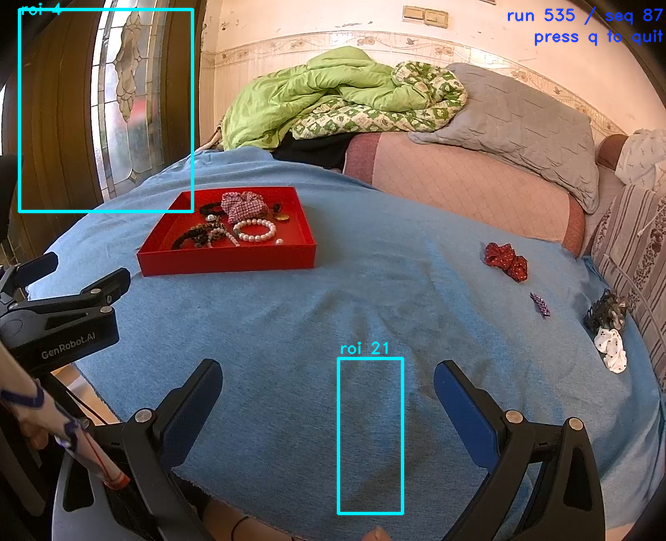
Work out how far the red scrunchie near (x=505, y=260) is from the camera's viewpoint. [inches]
14.0 inches
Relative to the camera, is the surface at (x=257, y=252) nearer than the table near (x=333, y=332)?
no
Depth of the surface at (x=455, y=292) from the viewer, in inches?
12.4 inches
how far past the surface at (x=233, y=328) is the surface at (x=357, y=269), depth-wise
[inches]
4.2 inches
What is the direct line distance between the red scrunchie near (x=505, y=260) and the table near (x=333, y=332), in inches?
12.9 inches
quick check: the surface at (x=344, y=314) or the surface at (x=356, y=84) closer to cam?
the surface at (x=344, y=314)
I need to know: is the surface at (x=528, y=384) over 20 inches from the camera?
no
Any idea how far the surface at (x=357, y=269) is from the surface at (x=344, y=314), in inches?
3.6 inches
